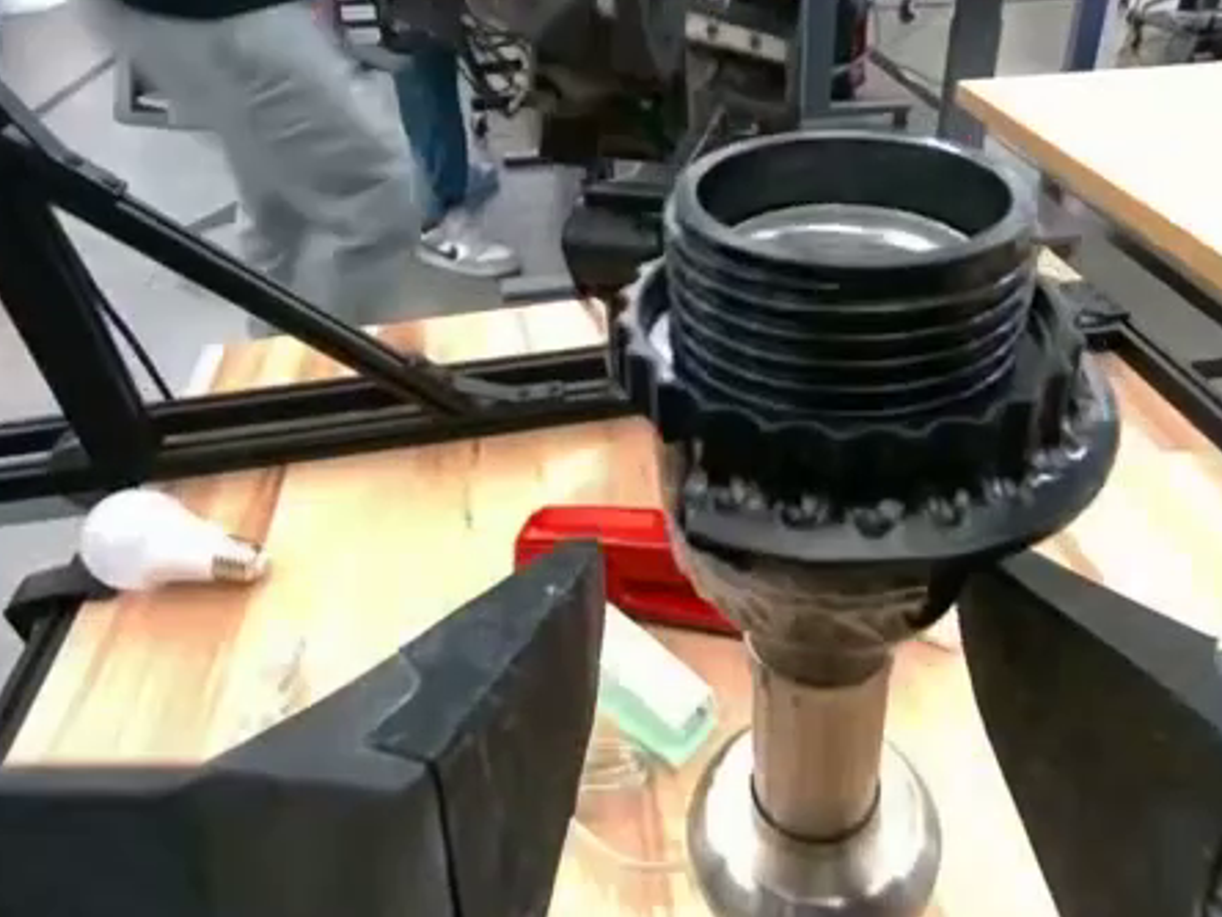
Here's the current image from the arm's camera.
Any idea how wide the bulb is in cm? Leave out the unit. 4
